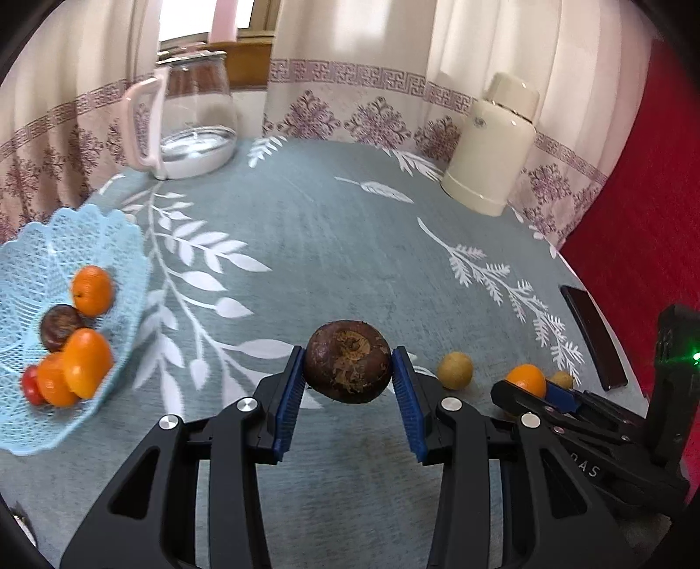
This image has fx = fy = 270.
Imagine wiping the image blank with a sideways stroke beginning at the left border. Does the basket at [127, 245] vanish ahead of the centre point? Yes
Would pulling the basket at [127, 245] to the left bring it closer to the centre of the photo? No
